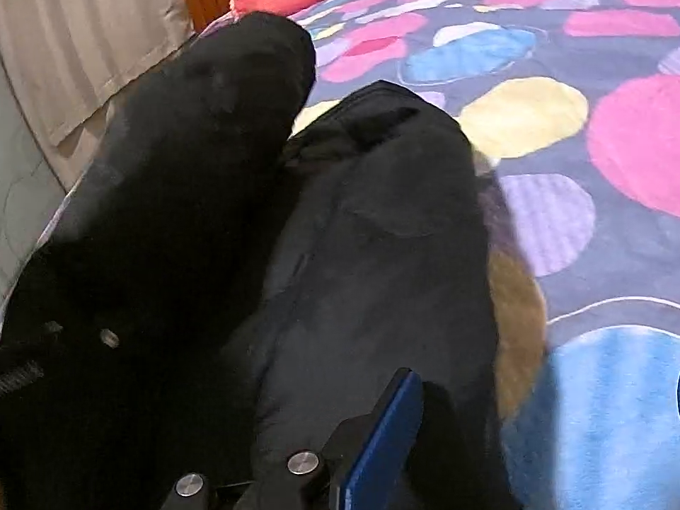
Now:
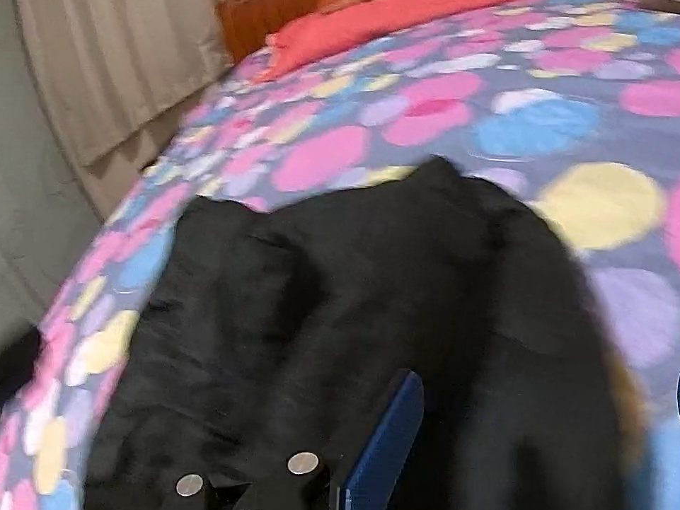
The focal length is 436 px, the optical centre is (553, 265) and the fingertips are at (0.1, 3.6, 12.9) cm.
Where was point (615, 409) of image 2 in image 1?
[512, 322]
